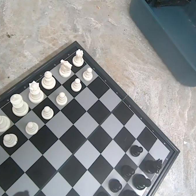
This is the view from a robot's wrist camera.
Please verify whether the lens is less than 20 centimeters from the teal tray located at x=169, y=56. Answer yes or no. Answer: no
Pixel x=173, y=84 and the board located at x=63, y=160: which of them is farther from the lens? Answer: pixel x=173, y=84
Which is the more distant of pixel x=166, y=167 and pixel x=135, y=88? Answer: pixel x=135, y=88
What's the depth of pixel x=80, y=142 in this frame? In cm, please. Answer: 29.0
How far into the scene is pixel x=173, y=127, counting from the camera? In cm, please. Answer: 35.2
Estimate the distance between the camera and pixel x=35, y=67. In cm, please. Answer: 33.4
Could you estimate how far pixel x=128, y=44 is from the camera? In cm, please. Answer: 39.0
